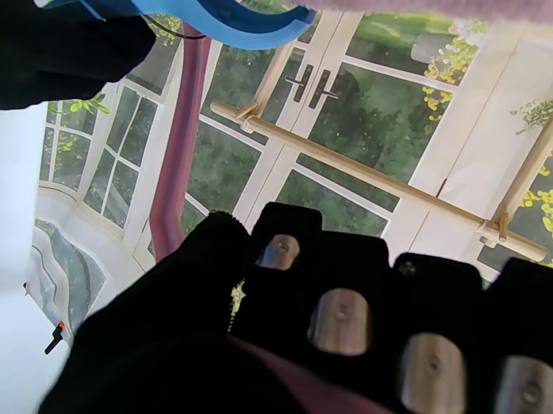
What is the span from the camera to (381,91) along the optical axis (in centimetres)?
52.0

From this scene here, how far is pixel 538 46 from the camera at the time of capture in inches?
15.65

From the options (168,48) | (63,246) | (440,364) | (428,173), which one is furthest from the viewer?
(63,246)

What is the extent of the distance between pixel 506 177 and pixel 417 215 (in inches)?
5.18

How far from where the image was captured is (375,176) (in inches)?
12.41

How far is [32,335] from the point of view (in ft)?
4.197

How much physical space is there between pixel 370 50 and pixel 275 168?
0.278 metres

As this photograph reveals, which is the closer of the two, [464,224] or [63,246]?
[464,224]

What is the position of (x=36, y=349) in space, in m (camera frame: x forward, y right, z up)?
(1.309, -0.919, -0.549)

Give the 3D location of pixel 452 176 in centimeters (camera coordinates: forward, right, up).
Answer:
(44.4, 26.4, 4.5)

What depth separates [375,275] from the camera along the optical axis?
0.302 ft

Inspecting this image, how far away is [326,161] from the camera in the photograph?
33.6 cm

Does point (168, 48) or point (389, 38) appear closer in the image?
point (389, 38)

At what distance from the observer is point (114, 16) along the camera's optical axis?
16.5 centimetres

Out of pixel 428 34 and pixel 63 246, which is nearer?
pixel 428 34

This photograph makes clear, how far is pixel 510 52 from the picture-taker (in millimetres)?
415

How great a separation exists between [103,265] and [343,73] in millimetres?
787

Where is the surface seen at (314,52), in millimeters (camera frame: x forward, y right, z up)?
(610, 76, 303)

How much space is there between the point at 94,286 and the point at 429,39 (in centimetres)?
99.2

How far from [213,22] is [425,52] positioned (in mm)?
440

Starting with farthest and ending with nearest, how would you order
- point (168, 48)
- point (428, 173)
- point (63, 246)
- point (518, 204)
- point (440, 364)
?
point (63, 246)
point (168, 48)
point (428, 173)
point (518, 204)
point (440, 364)

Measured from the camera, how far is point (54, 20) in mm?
132

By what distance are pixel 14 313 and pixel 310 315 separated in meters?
1.486
